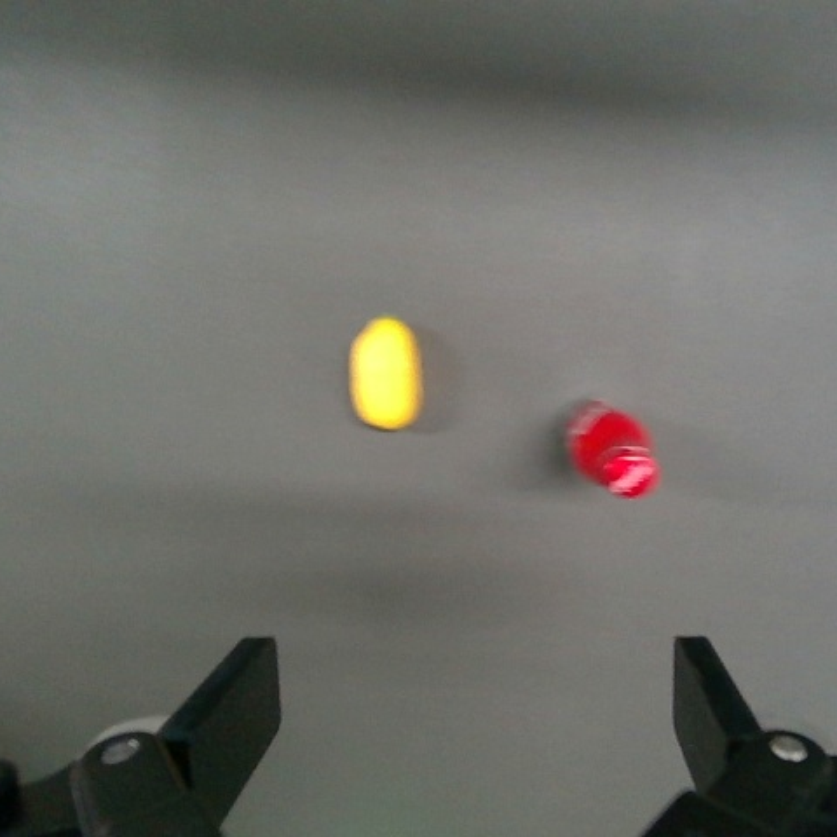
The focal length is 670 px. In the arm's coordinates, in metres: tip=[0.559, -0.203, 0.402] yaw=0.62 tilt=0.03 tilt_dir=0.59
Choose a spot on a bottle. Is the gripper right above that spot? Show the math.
Bottle: at (609, 440)
Going straight down, the gripper lands at: (488, 420)
Error right in the image ~ 0.076 m
Error up in the image ~ 0.006 m, after correcting for the viewing angle (in raw pixels, the point is below the landing spot)
Image right, in the arm's axes = (cos(yaw), sin(yaw)) = (cos(0.62), sin(0.62)) = (0.814, 0.581)
Image up, in the arm's axes = (-sin(yaw), cos(yaw)) = (-0.581, 0.814)
Move = error right * image right + error up * image up = 0.076 * (0.814, 0.581) + 0.006 * (-0.581, 0.814) = (0.058, 0.049) m
Target = tip + move = (0.559, -0.203) + (0.058, 0.049) = (0.617, -0.154) m
Distance to move = sqrt(0.058**2 + 0.049**2) = 0.076 m
Lined up (within 0.02 m)? 0.076 >= 0.02, so no
